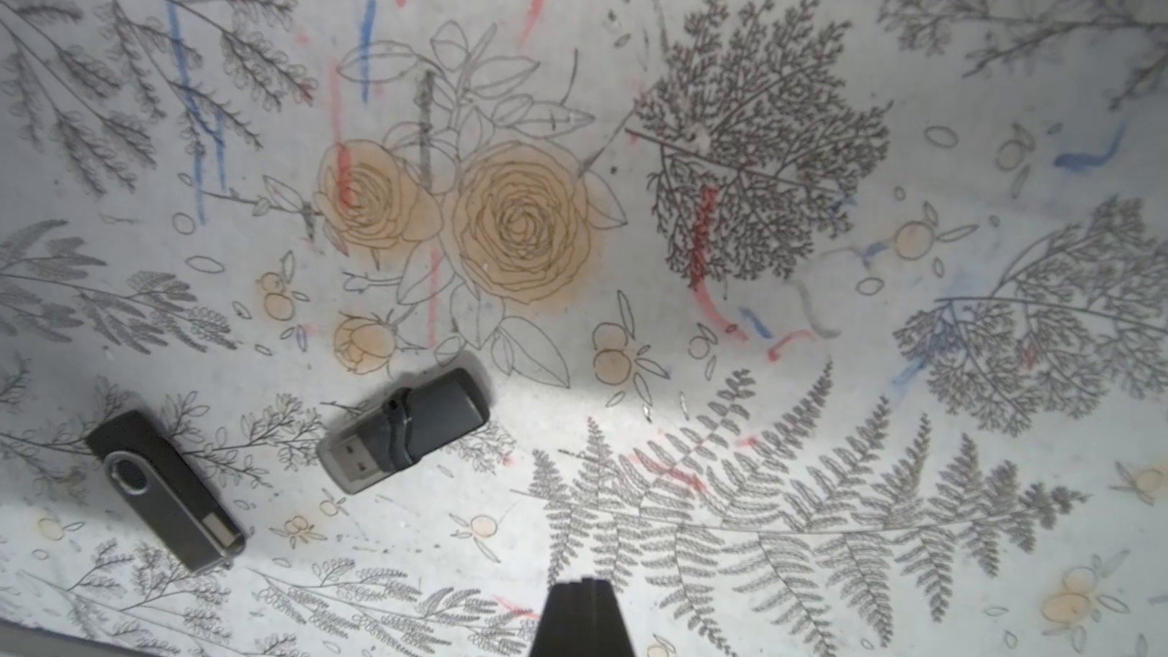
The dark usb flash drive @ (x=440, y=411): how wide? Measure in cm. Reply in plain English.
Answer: The dark usb flash drive @ (x=440, y=411) measures 1.9 centimetres across.
